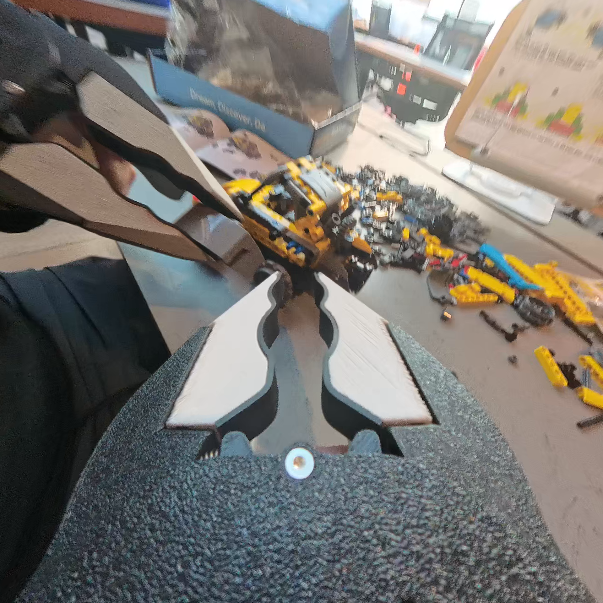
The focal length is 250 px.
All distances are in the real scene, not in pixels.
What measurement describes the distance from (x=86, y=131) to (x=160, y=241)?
8.3cm

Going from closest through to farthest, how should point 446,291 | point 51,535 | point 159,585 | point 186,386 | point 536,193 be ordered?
point 159,585 → point 186,386 → point 51,535 → point 446,291 → point 536,193

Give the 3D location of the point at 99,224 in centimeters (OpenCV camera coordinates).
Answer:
(-10.3, -3.9, 12.9)

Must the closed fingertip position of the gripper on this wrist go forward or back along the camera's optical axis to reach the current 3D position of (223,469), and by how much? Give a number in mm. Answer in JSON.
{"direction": "back", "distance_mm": 102}

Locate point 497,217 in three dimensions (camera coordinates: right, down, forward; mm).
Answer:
(351, -150, 452)

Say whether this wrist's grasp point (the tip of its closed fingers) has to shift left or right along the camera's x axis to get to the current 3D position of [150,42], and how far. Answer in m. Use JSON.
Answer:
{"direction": "left", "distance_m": 0.351}

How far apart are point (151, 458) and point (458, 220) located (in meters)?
0.454

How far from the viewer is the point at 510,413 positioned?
20.7cm

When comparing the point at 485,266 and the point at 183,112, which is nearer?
the point at 485,266

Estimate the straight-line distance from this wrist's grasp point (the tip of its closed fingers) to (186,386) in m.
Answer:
0.095

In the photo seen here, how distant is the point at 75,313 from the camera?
0.284m

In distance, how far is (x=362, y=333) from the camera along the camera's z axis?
92 millimetres

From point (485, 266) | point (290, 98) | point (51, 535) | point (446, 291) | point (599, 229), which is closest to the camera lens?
point (51, 535)

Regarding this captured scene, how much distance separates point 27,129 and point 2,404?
0.172 metres

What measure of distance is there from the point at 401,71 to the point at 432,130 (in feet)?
1.954

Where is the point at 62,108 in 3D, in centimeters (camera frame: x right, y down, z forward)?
(-12.7, -10.3, 13.5)

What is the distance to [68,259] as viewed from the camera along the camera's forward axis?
1.011m

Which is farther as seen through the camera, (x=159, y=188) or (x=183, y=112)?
(x=183, y=112)

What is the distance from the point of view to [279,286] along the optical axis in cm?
12.8

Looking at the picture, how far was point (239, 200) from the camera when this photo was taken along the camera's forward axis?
21.5 centimetres

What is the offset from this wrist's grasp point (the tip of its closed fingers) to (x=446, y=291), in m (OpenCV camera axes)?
(0.164, 0.003, 0.133)

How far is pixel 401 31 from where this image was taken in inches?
135.74

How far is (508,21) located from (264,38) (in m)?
0.380

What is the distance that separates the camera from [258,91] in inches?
16.37

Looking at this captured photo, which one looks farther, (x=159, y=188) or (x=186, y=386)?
(x=159, y=188)

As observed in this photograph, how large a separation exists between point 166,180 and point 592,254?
651mm

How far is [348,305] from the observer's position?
0.108m
